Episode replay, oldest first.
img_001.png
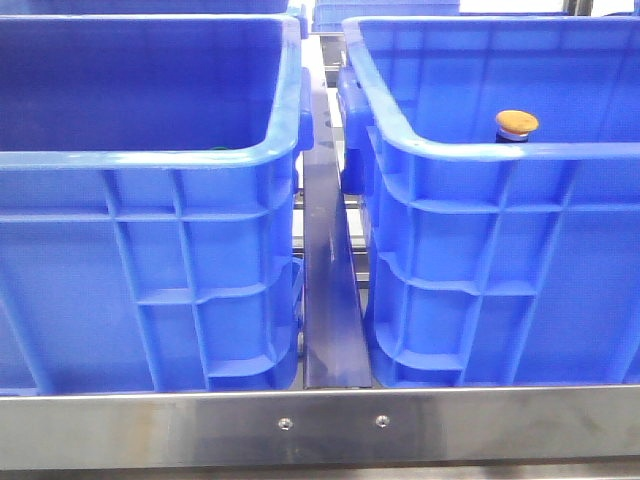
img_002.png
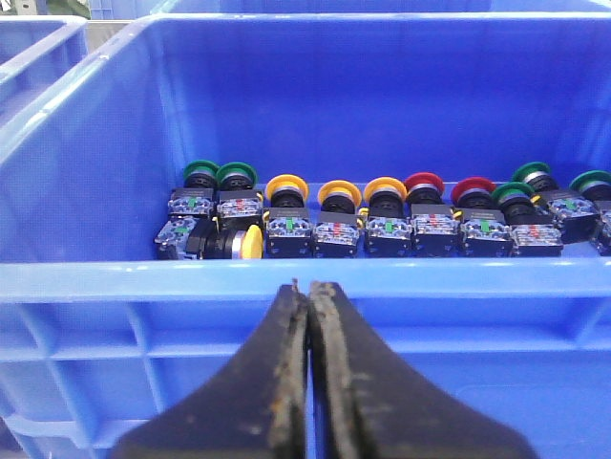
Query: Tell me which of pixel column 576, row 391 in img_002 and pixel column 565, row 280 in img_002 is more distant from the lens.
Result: pixel column 576, row 391 in img_002
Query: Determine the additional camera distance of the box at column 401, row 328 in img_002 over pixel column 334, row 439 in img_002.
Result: 8.8 centimetres
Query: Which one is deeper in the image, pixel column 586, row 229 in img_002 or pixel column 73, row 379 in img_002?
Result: pixel column 586, row 229 in img_002
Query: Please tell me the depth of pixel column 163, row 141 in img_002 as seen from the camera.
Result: 39.7 centimetres
